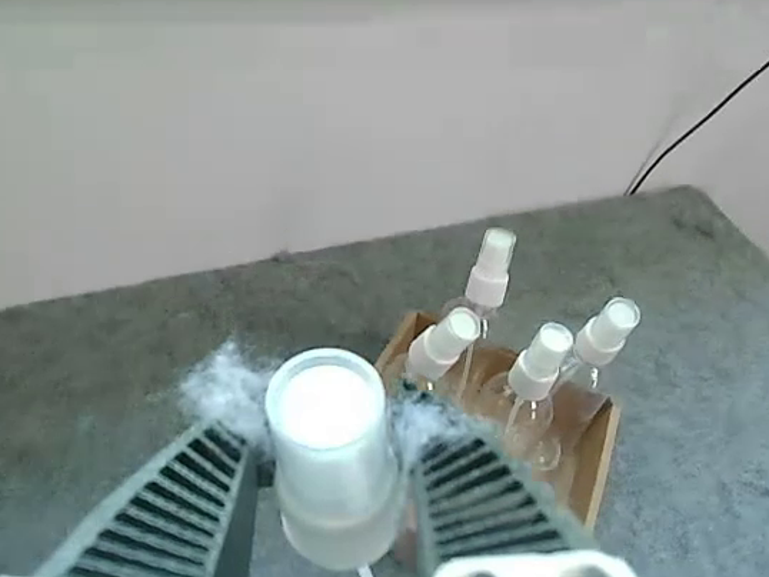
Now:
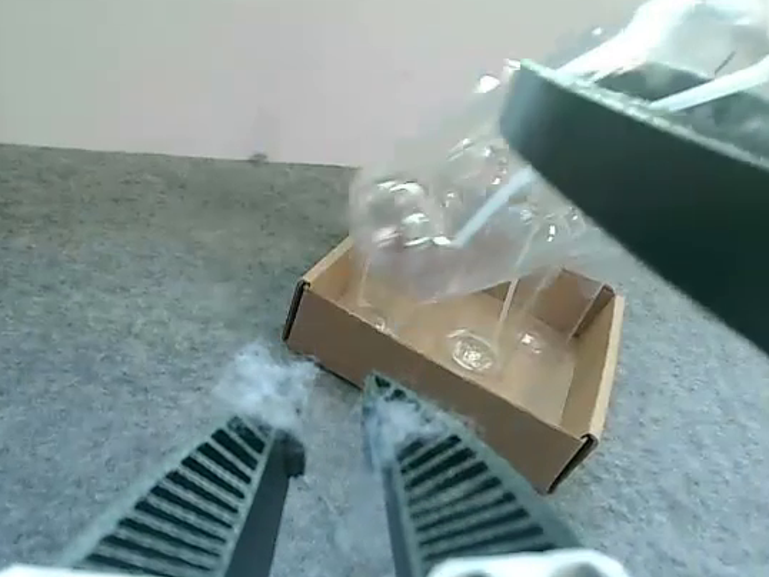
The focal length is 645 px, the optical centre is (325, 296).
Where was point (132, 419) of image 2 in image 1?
out of view
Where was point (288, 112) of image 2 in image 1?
[303, 219]
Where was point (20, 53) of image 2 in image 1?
[59, 241]
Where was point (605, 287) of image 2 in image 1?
[606, 401]
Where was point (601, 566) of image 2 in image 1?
on the gripper
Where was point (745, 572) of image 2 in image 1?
out of view
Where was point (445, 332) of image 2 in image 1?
hidden
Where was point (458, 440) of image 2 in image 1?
on the gripper
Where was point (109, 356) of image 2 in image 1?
hidden
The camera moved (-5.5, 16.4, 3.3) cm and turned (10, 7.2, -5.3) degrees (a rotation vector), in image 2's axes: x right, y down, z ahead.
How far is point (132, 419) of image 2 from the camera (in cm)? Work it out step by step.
Match in image 1: out of view, so can't triangulate
Estimated depth ≈ 27.2 cm
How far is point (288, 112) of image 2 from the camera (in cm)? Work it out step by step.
Match in image 1: (303, 219)
Lens distortion: small
Without the rotation = (303, 219) rotated by (-10, -7.2, 5.3) degrees = (223, 326)
Parallax in y = 326 − 112 = 214 px
Pixels from centre = 326 − 296 = 30 px
Depth = (focal length × move down − pixels from centre × move ahead) / parallax = (645 × 16.4 − 30 × 3.3) / 214 = (10578 − 99) / 214 = 10479 / 214 = 49.0 cm
